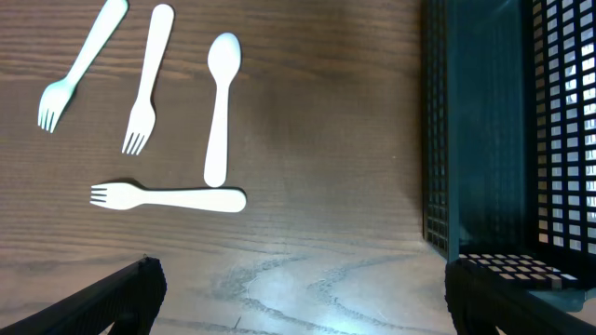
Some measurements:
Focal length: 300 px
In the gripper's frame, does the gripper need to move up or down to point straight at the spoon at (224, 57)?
up
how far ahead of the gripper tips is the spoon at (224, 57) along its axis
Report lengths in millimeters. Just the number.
260
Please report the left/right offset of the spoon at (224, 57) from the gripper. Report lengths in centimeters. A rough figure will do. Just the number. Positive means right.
-8
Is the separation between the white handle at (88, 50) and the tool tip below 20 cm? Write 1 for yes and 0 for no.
0
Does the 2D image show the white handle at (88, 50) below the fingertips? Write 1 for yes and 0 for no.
0
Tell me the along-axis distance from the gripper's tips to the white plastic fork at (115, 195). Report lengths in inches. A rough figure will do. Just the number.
8
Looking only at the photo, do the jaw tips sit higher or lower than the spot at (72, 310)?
higher
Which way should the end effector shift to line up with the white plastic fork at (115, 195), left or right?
left
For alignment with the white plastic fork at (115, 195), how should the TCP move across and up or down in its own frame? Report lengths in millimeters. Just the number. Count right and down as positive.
[-188, 88]
